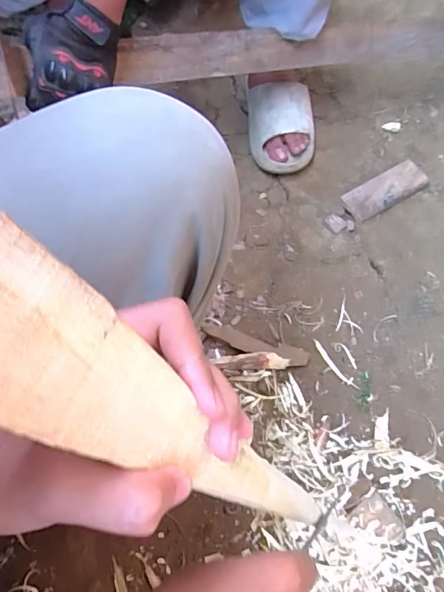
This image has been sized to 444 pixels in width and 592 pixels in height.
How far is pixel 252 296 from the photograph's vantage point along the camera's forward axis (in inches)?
28.74

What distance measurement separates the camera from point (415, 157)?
0.859 m

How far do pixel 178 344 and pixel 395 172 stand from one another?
2.473 feet

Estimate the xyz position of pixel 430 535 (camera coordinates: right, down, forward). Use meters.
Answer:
(0.252, 0.289, 0.550)

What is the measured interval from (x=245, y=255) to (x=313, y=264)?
0.115 metres

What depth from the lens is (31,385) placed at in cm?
12.3

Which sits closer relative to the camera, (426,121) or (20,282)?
(20,282)

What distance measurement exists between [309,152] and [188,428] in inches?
28.38

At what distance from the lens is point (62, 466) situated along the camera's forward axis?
6.28 inches

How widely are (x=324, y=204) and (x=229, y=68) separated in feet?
0.910

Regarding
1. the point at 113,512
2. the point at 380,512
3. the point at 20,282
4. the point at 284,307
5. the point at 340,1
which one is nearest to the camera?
the point at 20,282

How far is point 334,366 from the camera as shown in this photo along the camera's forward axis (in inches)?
26.85

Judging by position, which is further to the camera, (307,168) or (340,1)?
(340,1)

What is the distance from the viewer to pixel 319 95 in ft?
2.989

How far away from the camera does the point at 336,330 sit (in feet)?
2.330

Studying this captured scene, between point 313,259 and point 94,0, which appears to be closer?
point 94,0

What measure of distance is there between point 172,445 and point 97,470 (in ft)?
0.099

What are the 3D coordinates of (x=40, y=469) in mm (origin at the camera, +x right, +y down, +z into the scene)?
(-64, 61, 159)

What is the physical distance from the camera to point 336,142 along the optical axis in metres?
0.863

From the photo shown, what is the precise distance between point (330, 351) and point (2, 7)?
872mm

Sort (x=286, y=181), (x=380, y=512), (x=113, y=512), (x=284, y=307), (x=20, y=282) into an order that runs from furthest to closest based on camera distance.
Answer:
(x=286, y=181)
(x=284, y=307)
(x=380, y=512)
(x=113, y=512)
(x=20, y=282)

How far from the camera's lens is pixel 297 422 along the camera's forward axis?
633mm

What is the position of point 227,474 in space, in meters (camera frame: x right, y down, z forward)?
(0.002, 0.086, 0.219)
